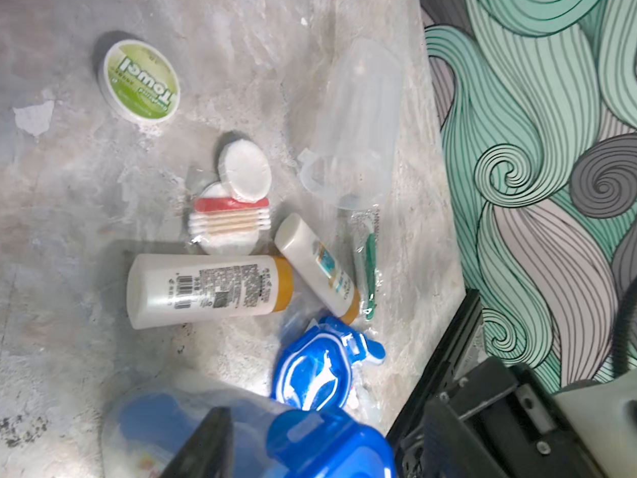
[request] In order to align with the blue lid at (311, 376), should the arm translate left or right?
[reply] Left
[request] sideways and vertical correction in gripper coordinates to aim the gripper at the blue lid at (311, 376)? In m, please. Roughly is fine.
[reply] 0.01m left, 0.17m down
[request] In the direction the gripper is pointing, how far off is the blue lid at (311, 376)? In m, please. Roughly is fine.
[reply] 0.16m
